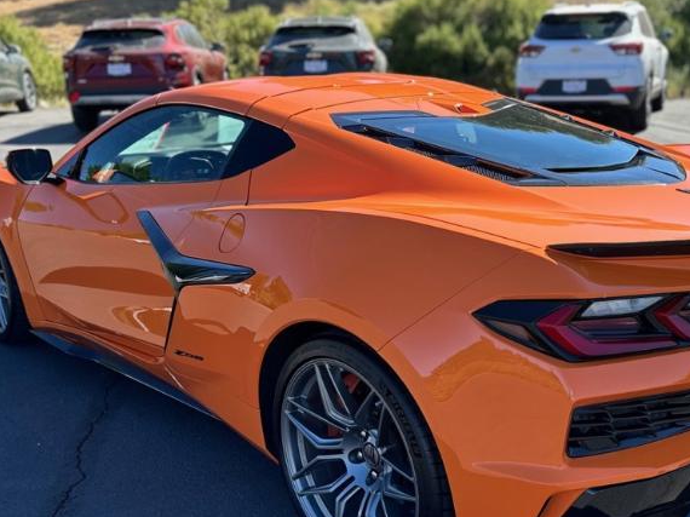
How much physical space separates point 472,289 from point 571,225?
326 millimetres

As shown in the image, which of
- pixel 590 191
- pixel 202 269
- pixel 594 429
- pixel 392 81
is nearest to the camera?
pixel 594 429

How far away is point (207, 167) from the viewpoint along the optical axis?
150 inches

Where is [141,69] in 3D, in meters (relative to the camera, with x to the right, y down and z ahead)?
(-2.84, -2.64, 14.15)

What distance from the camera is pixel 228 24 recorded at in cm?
2371

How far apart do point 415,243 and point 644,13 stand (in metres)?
12.4

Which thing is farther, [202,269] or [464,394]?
[202,269]

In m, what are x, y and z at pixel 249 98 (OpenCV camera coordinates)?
(-0.36, -0.61, 3.80)

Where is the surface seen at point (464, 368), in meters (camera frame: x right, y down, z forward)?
(0.31, 0.29, 2.51)

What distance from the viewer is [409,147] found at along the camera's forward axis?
3.30 meters

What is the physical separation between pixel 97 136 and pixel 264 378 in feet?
5.99

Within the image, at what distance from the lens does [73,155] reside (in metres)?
4.76

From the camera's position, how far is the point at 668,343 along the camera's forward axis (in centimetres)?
237

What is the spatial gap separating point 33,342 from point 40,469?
158 cm

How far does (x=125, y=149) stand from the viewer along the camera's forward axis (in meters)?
4.46

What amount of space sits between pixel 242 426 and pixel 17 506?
3.06ft

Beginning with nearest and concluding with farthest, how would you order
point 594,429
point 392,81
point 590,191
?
point 594,429 → point 590,191 → point 392,81

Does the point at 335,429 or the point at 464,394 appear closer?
the point at 464,394

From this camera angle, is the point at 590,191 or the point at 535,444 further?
the point at 590,191

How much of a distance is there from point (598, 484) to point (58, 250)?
3.04 metres

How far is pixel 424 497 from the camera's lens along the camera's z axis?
2.68m

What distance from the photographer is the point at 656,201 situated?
2832 mm

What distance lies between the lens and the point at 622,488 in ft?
7.72
